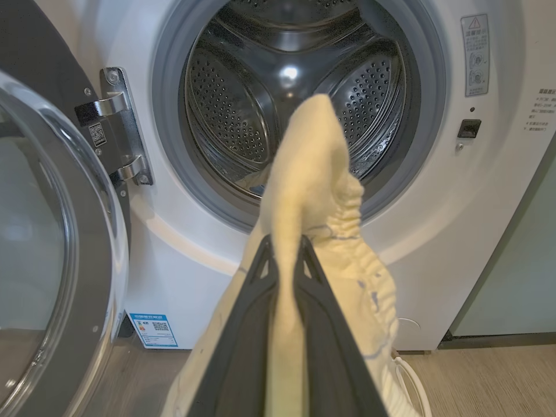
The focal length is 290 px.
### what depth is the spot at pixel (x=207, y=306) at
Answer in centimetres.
50.8 centimetres

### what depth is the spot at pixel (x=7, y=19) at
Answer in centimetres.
18.6 centimetres

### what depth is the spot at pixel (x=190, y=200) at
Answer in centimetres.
39.4 centimetres

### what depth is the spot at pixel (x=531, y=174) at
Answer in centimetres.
33.4 centimetres

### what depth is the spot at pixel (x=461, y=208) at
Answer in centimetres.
36.7 centimetres

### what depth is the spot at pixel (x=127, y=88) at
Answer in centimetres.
30.9 centimetres

